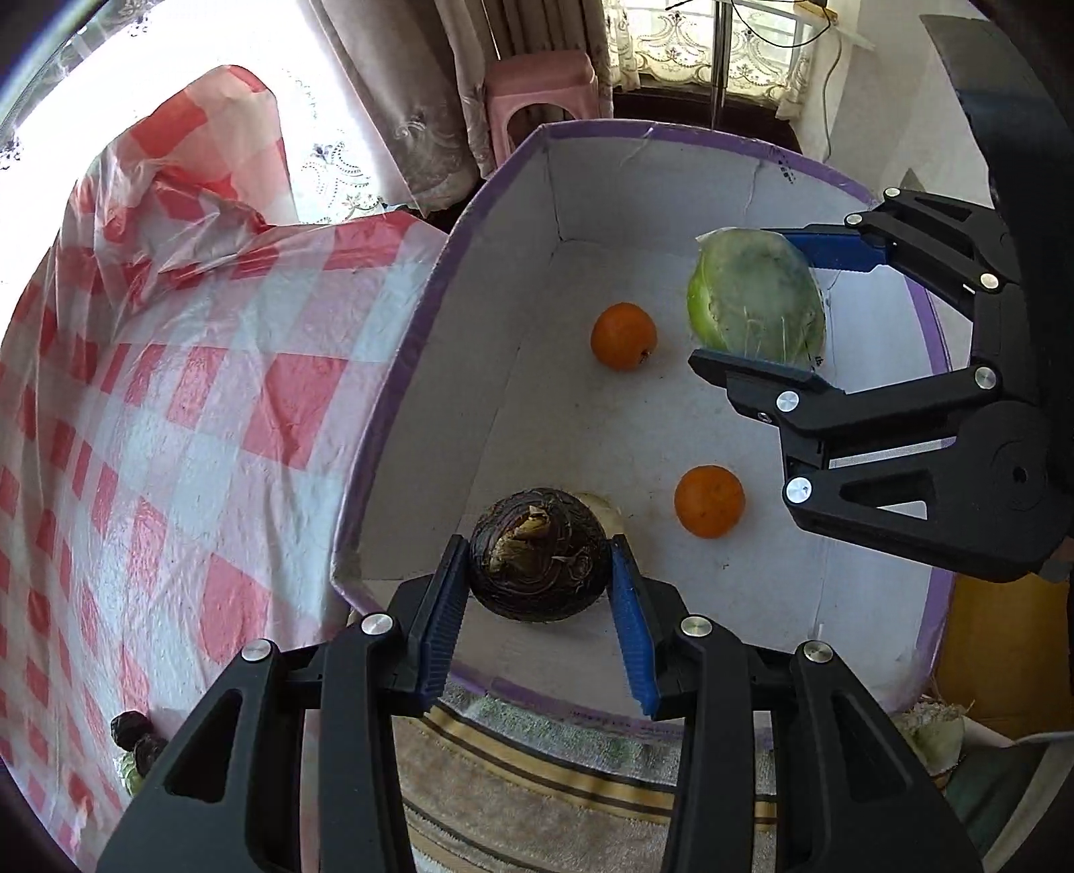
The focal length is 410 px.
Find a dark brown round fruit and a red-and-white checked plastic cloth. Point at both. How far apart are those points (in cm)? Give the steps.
Dark brown round fruit: pixel (538, 550), depth ≈ 10.6 cm
Red-and-white checked plastic cloth: pixel (199, 356), depth ≈ 20.8 cm
Difference in the image plane ≈ 25.0 cm
Depth difference = 20.8 − 10.6 = 10.2 cm
Total distance = √(difference in the image plane² + depth difference²) = √(25.0² + 10.2²) = 27.0 cm
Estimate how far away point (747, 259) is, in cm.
12.7
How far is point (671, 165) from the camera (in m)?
0.232
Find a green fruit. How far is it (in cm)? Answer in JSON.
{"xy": [755, 301], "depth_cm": 12.7}
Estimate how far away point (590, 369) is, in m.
0.280
